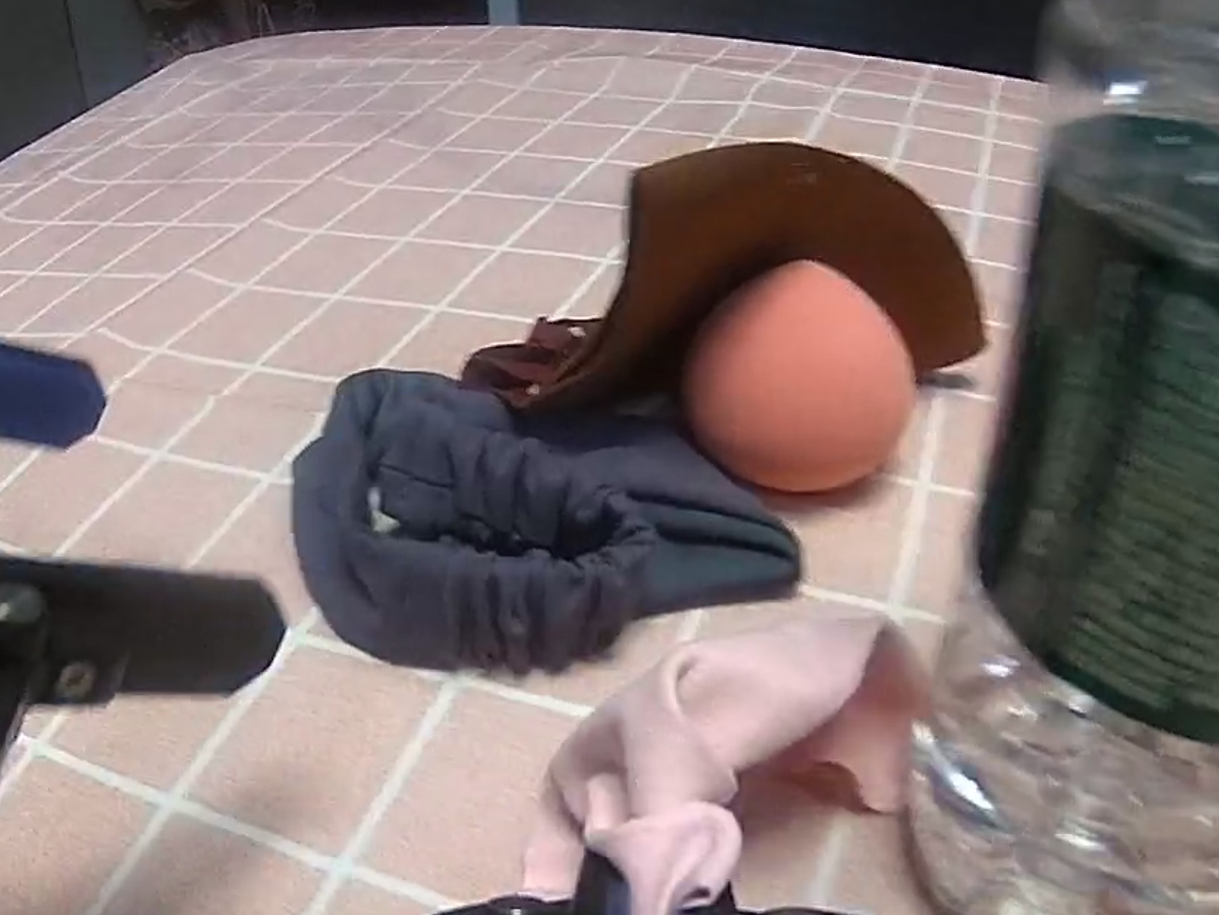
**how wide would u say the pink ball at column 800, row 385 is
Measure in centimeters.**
4.9 centimeters.

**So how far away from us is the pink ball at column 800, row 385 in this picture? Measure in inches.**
8.9 inches.

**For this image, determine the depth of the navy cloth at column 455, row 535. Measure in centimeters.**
21.5 centimeters.

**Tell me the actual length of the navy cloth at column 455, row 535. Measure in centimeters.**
10.9 centimeters.

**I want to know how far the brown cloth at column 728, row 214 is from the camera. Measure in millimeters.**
203 millimeters.

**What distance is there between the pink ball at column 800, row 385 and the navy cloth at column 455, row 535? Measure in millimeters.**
78 millimeters.

